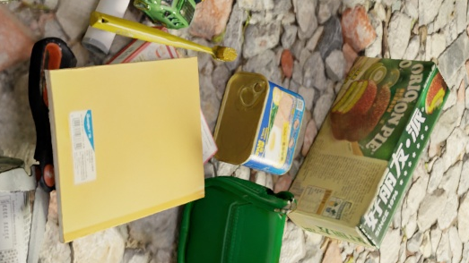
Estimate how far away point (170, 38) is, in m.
0.781
